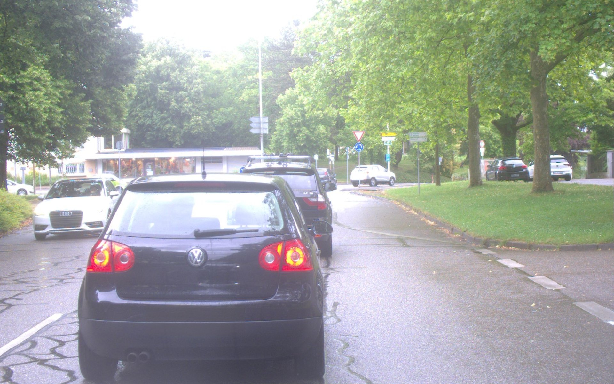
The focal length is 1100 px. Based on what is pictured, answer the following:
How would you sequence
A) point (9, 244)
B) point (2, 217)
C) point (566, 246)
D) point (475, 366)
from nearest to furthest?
point (475, 366) < point (566, 246) < point (9, 244) < point (2, 217)

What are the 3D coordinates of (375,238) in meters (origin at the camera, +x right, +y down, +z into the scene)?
(1.53, 1.08, 23.89)

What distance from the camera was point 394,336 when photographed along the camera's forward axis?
33.0ft

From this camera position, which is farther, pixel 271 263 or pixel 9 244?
pixel 9 244

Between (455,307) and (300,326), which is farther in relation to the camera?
(455,307)

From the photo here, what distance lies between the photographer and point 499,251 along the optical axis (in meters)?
20.1

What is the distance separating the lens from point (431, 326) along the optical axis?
1071 cm

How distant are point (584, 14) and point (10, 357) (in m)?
13.2

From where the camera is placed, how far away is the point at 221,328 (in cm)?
707

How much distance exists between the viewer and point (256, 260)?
721cm

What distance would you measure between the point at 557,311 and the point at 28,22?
23562mm

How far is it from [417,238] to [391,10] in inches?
584

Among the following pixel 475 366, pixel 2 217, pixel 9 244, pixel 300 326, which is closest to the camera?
pixel 300 326

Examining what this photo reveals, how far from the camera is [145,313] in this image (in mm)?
7146

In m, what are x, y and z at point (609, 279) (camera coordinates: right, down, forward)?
(4.01, 1.20, 14.45)

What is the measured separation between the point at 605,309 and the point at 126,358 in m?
6.53

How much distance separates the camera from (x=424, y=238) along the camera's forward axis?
79.3ft

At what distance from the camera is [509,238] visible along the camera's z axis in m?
21.7

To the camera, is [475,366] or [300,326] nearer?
[300,326]

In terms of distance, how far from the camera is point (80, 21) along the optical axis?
25.7 m

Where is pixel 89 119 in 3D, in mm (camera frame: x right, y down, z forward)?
(-11145, -3516, 56745)

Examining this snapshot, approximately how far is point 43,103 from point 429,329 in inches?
1591

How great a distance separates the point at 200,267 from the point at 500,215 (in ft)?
73.9
